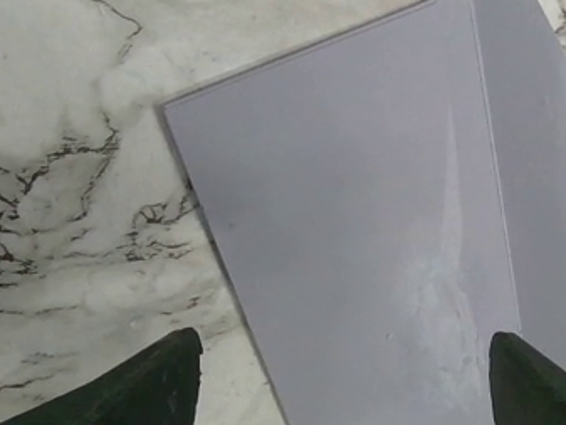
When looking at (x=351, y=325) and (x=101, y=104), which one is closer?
(x=101, y=104)

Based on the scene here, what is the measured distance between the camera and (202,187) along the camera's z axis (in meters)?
0.185

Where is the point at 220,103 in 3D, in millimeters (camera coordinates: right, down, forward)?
(-16, -29, 183)

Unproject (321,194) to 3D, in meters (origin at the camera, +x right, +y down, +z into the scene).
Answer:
(0.012, -0.006, 0.206)

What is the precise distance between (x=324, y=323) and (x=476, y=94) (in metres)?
0.096

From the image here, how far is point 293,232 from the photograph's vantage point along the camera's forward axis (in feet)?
0.670

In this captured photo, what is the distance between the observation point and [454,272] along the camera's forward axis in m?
0.243

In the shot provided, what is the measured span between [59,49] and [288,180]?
0.070m

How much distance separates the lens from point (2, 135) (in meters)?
0.162

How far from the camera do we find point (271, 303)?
0.676ft

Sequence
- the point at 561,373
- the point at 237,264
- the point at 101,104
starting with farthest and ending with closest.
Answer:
the point at 237,264 > the point at 101,104 > the point at 561,373

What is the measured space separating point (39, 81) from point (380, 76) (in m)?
0.097

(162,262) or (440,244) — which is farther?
(440,244)

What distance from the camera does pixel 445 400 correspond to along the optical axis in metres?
0.257

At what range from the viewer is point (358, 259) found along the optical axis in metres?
0.219

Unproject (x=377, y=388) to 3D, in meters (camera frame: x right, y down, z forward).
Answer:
(0.035, 0.065, 0.237)

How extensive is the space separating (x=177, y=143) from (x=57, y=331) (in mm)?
58

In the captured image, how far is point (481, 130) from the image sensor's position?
0.233 m

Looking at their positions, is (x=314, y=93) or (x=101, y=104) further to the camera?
(x=314, y=93)

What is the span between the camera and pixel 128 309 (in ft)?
0.610

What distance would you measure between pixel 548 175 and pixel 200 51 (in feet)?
0.500

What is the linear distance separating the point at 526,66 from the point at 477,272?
0.262ft

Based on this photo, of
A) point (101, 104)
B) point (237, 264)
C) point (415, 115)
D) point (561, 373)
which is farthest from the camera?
point (415, 115)
